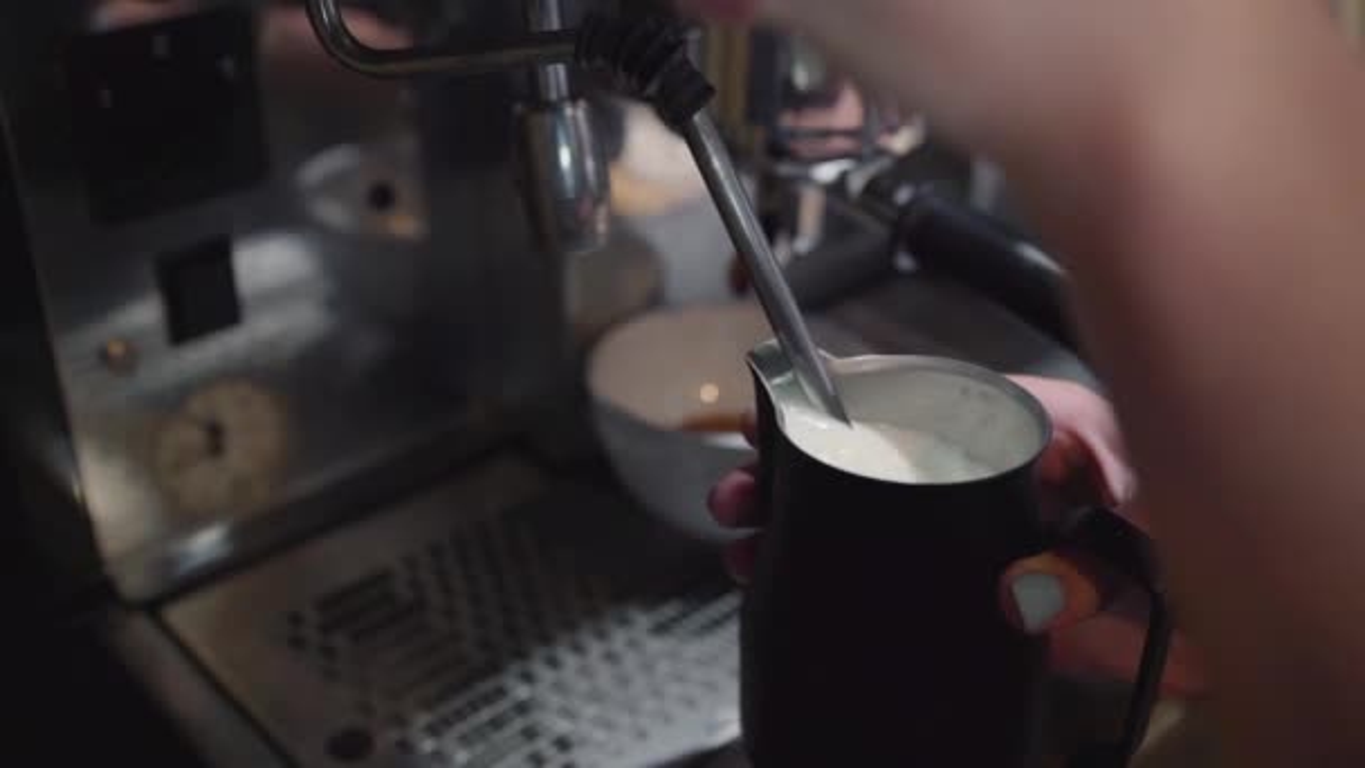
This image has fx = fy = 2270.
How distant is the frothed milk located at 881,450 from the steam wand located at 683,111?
11.7 cm.

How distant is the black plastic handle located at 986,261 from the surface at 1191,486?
32.1 cm.

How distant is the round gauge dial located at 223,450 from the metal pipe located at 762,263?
34.1 cm.

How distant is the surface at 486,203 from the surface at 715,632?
21.6 cm.

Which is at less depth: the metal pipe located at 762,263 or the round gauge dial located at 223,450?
The metal pipe.

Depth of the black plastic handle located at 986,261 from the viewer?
82.6 cm.

